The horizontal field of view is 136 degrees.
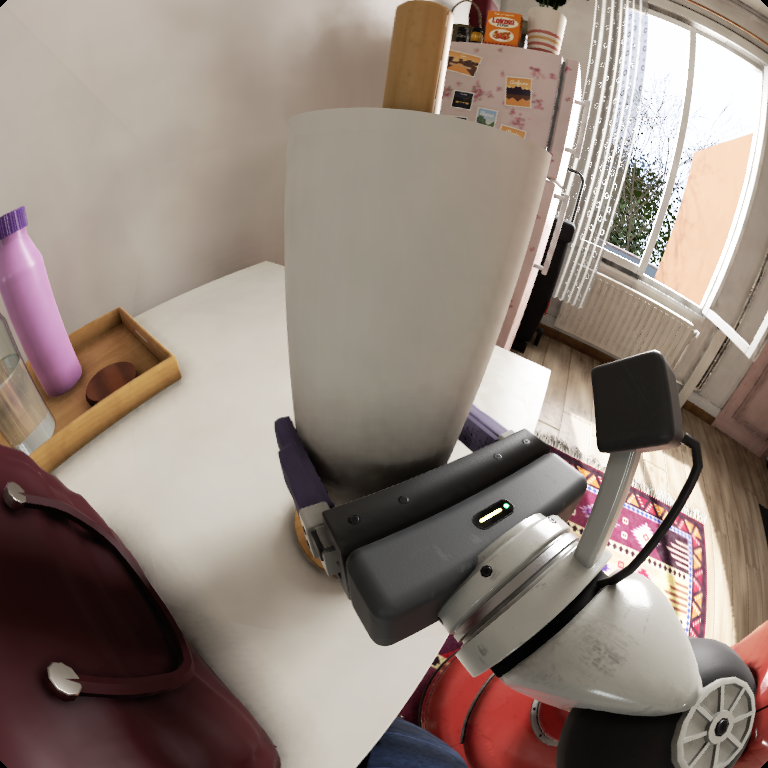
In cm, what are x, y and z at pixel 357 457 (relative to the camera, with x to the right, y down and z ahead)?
(-1.2, 3.2, 13.9)

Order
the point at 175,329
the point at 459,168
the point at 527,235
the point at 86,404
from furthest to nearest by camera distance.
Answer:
the point at 175,329, the point at 86,404, the point at 527,235, the point at 459,168

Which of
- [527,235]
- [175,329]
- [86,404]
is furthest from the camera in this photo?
[175,329]

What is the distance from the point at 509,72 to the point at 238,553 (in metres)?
1.486

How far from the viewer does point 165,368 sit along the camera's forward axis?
378mm

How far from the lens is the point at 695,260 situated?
7.685ft

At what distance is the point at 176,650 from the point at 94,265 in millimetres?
702

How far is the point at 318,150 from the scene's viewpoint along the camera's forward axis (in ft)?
0.239

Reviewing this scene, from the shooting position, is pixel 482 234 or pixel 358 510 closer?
pixel 482 234

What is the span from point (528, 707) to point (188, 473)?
2.101 ft

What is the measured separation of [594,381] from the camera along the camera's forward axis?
0.244 ft

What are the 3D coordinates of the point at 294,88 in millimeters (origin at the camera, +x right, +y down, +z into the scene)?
(-248, -818, 608)

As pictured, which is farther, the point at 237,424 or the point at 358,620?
the point at 237,424

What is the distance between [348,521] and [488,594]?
55 mm

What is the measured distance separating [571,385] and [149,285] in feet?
6.955

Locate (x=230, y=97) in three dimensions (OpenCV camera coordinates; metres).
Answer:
(-0.364, -0.679, 0.492)

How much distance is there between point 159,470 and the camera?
11.60 inches

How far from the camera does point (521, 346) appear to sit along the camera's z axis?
198.7 cm

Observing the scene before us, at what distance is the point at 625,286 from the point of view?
5.525ft

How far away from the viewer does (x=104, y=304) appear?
1.661ft

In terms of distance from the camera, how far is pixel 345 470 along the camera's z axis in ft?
0.489

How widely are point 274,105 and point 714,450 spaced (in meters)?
3.106

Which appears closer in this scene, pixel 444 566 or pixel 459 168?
pixel 459 168
